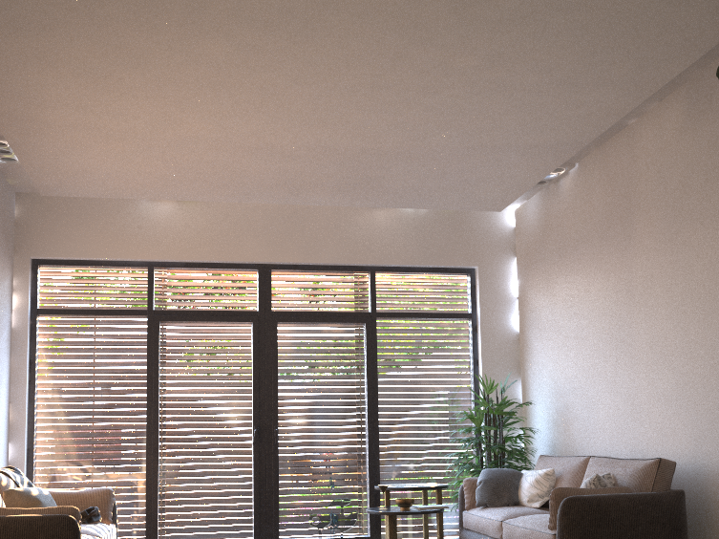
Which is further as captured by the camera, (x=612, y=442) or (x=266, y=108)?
(x=612, y=442)

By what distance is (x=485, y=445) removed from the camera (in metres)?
8.75

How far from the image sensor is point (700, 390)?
5730 mm

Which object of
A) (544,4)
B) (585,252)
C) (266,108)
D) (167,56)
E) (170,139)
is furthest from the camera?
(585,252)

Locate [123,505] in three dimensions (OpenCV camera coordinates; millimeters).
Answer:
(-2309, 2300, 8137)

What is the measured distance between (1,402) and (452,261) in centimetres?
466

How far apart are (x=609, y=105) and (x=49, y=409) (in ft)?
19.1

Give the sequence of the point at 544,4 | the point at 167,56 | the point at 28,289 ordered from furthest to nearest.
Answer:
the point at 28,289 → the point at 167,56 → the point at 544,4

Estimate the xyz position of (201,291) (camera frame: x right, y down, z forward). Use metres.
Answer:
(-1.61, 0.22, 8.71)

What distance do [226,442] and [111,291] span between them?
75.1 inches

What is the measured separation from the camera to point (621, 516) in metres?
5.36

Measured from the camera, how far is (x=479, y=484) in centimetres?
717

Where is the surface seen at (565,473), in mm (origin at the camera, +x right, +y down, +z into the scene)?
(1683, 1660, 6754)

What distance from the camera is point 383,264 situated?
352 inches

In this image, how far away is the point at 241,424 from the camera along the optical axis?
8499 millimetres

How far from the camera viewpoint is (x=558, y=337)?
26.5 ft

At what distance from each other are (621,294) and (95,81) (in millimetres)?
4285

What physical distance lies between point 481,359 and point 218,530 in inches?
127

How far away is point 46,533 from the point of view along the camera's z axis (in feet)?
15.5

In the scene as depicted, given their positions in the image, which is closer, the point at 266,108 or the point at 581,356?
the point at 266,108

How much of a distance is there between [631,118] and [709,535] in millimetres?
3223

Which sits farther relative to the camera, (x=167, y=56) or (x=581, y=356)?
(x=581, y=356)

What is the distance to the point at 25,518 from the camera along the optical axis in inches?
187
